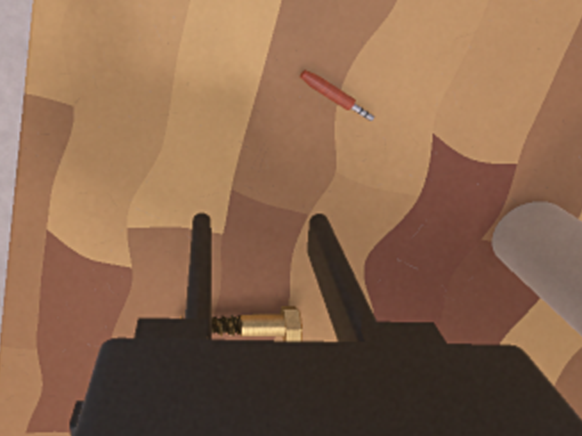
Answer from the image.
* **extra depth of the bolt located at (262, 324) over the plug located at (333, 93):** 5.8 centimetres.
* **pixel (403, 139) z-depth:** 24.5 centimetres.
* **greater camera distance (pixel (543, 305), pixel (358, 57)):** Pixel (543, 305).
